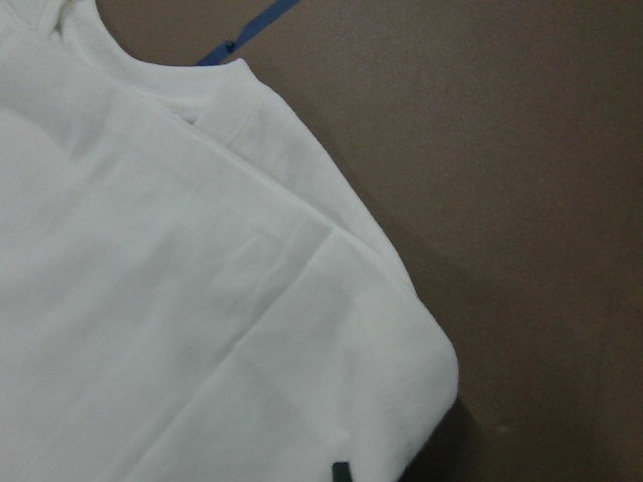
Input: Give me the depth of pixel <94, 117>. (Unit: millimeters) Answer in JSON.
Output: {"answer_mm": 255}
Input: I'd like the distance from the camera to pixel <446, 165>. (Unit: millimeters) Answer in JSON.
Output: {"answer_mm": 189}
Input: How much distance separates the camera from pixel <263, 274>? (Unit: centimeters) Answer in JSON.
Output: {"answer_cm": 19.6}
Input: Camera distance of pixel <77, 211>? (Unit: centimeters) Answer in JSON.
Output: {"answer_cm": 23.9}
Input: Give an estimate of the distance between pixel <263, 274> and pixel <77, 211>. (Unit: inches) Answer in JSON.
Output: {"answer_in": 4.5}
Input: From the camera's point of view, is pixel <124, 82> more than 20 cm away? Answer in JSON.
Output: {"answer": true}
